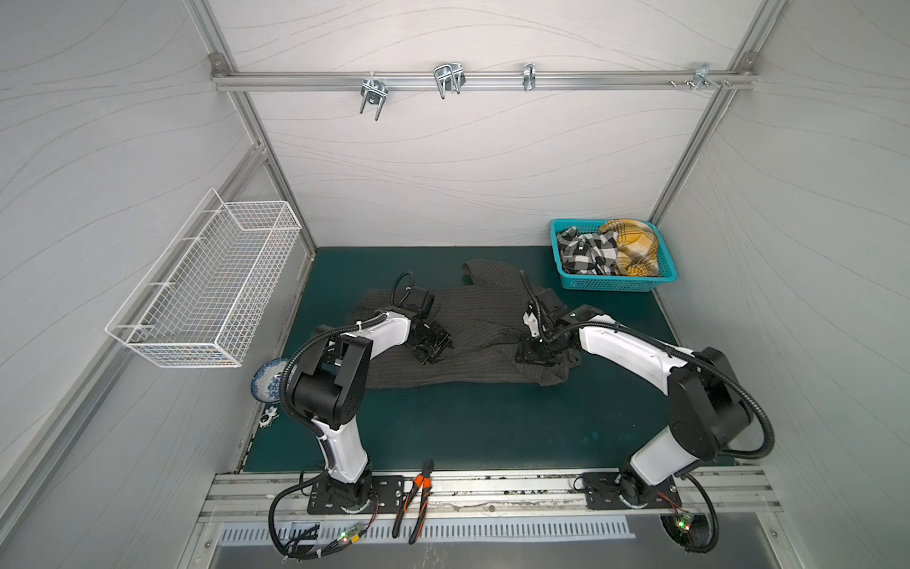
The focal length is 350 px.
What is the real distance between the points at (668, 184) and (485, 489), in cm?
101.3
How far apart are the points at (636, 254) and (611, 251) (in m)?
0.08
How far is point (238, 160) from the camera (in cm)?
88.7
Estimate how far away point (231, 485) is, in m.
0.77
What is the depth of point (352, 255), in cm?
125.3
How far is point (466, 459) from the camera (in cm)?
79.8
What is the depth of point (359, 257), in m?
1.23
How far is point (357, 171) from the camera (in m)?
1.04
